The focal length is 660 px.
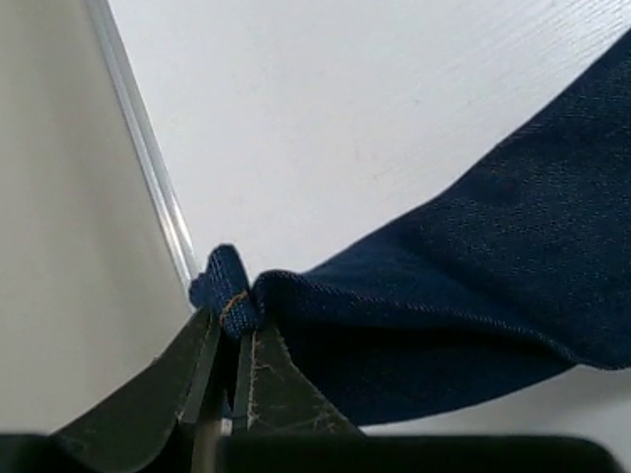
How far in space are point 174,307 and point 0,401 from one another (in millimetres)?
130

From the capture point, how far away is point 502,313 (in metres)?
0.230

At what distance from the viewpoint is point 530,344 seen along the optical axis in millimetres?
235

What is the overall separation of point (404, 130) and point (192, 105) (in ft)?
0.443

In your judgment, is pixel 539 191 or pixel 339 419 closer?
pixel 339 419

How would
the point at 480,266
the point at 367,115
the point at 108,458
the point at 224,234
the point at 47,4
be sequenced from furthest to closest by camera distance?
the point at 47,4 → the point at 224,234 → the point at 367,115 → the point at 480,266 → the point at 108,458

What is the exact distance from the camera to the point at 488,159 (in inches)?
9.81

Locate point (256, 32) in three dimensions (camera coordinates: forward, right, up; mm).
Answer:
(350, -31, 107)

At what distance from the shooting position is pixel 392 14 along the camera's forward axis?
30.6 cm

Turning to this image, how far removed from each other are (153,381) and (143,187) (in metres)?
0.345

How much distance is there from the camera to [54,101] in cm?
43.0

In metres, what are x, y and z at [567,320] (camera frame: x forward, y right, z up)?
(0.238, 0.088, -0.030)

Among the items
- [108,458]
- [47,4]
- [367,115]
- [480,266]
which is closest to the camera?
[108,458]

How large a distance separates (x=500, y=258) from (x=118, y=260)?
26.9cm

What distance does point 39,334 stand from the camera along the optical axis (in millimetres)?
359

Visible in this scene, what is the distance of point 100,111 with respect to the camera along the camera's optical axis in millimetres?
438

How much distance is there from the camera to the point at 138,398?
0.092 meters

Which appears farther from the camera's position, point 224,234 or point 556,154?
point 224,234

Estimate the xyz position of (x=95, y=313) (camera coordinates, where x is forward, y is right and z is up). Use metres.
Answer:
(0.394, -0.135, -0.047)

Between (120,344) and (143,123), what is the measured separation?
5.44 inches

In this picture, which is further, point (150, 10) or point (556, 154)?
point (150, 10)

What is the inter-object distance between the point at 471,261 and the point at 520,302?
0.022 metres

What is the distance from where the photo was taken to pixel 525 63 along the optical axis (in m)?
0.275
